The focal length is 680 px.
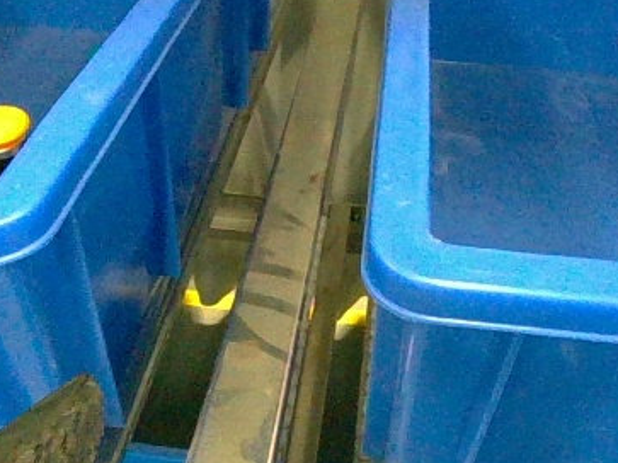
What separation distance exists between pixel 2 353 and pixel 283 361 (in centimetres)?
13.2

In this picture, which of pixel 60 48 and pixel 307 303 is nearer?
pixel 307 303

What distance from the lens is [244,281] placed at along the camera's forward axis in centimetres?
37.9

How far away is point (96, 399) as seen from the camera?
0.098 meters

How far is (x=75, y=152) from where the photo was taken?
0.714 ft

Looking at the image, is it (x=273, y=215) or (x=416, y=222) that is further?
(x=273, y=215)

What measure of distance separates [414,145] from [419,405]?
0.089 m

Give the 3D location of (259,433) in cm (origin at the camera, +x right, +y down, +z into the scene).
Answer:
(-2.2, 9.0, 30.0)

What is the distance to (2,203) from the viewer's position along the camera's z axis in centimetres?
19.5

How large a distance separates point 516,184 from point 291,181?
0.180 meters

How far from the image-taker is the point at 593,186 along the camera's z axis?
1.677ft

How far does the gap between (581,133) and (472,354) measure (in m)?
0.417

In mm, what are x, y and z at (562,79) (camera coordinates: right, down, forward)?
(234, -140, 628)

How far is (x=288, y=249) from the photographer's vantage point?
0.396 meters

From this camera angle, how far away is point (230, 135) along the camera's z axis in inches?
19.69

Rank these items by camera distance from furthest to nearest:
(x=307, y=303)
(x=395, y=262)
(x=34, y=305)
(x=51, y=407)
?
(x=307, y=303), (x=34, y=305), (x=395, y=262), (x=51, y=407)

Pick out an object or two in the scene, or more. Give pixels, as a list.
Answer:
- blue bin [114, 162]

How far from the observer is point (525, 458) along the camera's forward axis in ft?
0.826
